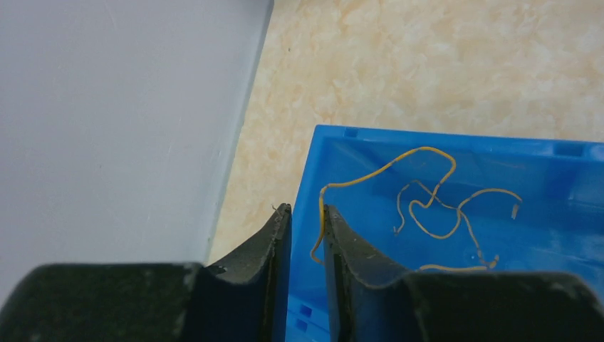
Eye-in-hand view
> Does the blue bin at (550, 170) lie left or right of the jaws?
Right
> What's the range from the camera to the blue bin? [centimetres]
18.3 cm
